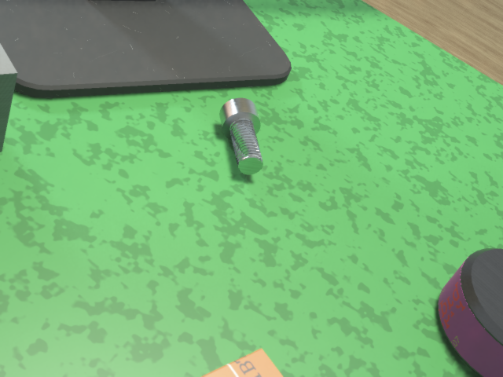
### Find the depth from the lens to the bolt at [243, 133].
~49.3 cm

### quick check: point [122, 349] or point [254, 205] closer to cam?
point [122, 349]

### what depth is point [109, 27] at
~54.0 cm

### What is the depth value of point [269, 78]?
~56.7 cm

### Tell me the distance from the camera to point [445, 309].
~45.3 cm

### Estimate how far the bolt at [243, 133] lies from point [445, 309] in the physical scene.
~16.0 cm

